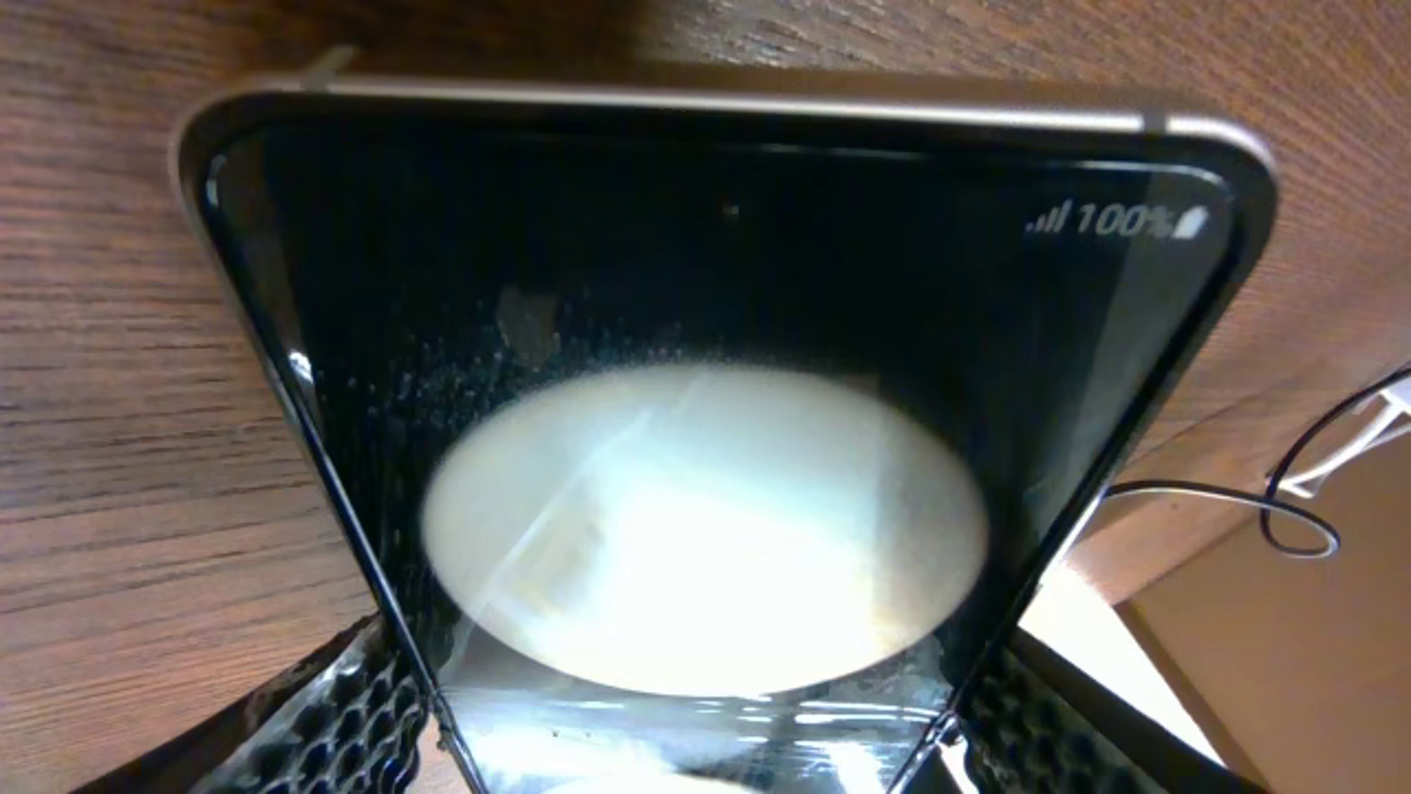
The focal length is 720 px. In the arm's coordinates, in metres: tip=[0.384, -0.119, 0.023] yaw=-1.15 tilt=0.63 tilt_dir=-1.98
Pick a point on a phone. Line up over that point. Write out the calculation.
Phone: pixel (909, 267)
Spot straight below the gripper: (699, 651)
Offset right in the image ≈ 0.020 m
Offset up in the image ≈ 0.057 m
Image right, in the arm's axes = (cos(yaw), sin(yaw)) = (cos(-1.15), sin(-1.15)) = (0.408, -0.913)
Image up, in the arm's axes = (-sin(yaw), cos(yaw)) = (0.913, 0.408)
Move = offset right * image right + offset up * image up = 0.020 * (0.408, -0.913) + 0.057 * (0.913, 0.408) = (0.060, 0.005) m
New position = tip + move = (0.384, -0.119) + (0.060, 0.005) = (0.444, -0.114) m
Distance to move = sqrt(0.060^2 + 0.005^2) = 0.060 m
Lined up before moving (within 0.02 m)? 0.060 >= 0.02, so no
